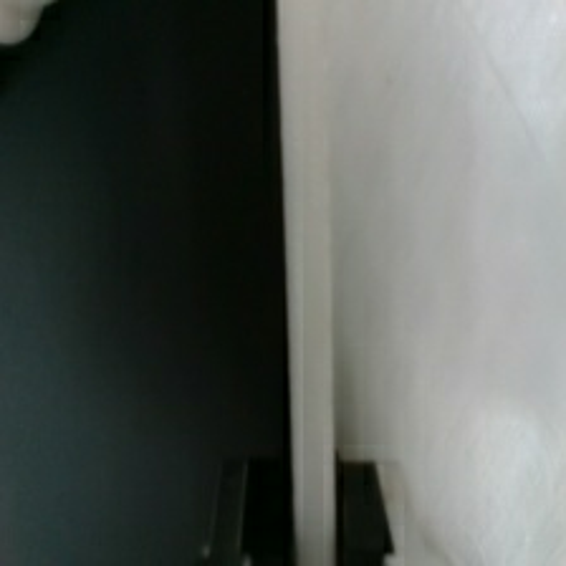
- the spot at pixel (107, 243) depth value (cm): 10.6
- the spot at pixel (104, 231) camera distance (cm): 10.6
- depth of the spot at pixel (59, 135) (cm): 10.3
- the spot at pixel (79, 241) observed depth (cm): 10.6
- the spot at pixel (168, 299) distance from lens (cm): 10.8
